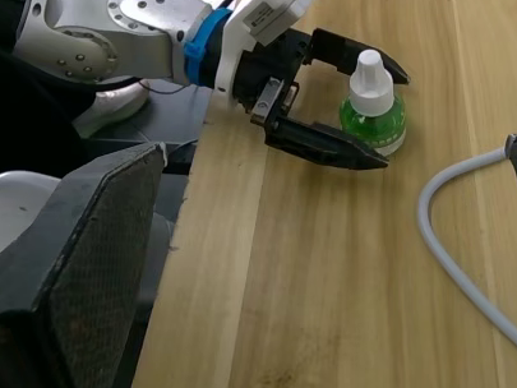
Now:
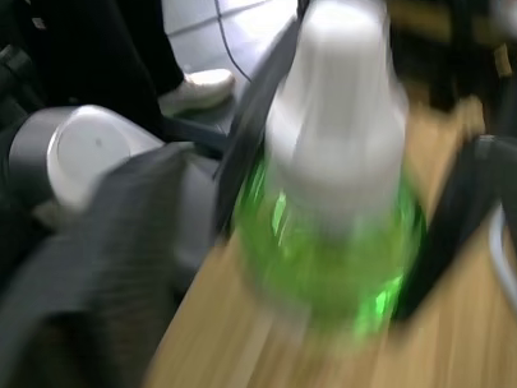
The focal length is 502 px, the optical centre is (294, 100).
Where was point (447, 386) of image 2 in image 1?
[405, 362]
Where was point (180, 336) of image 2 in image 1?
out of view
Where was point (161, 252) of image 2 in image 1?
on the gripper
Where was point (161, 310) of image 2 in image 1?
on the gripper
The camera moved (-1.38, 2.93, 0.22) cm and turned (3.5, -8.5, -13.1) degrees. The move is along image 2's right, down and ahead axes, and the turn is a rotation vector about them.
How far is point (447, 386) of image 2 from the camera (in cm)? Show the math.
Match in image 1: (405, 362)
Lens distortion: small
Without the rotation = (405, 362) rotated by (-3.5, 8.5, 13.1) degrees = (419, 442)
Shift in y = 442 - 386 = 56 px
Pixels from centre = 442 - 100 = 342 px
Depth = (focal length * move down - pixels from centre * move ahead) / shift = (502 * 2.93 - 342 * 0.22) / 56 = (1470.86 - 75.24) / 56 = 1395.62 / 56 = 24.9 cm
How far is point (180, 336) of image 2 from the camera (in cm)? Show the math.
Match in image 1: out of view, so can't triangulate
Depth ~ 27.5 cm
